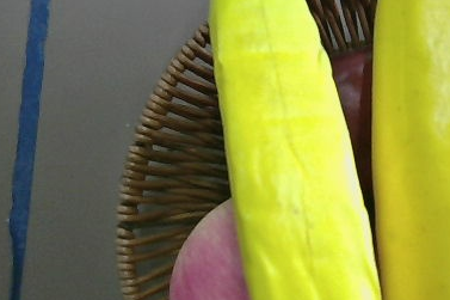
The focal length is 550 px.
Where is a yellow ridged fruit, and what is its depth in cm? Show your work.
Pixel: (303, 227)
Edge pixels: (232, 192), (356, 172)
Apparent size = √((356 − 232)² + (192 − 172)²) = 126 px
True size ≈ 3.4 cm
Depth = focal length × true size ÷ apparent size = 550 × 3.4 ÷ 126 = 14.8 cm
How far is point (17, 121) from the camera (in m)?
0.270
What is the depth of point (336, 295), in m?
0.136
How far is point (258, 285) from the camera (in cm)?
14.1
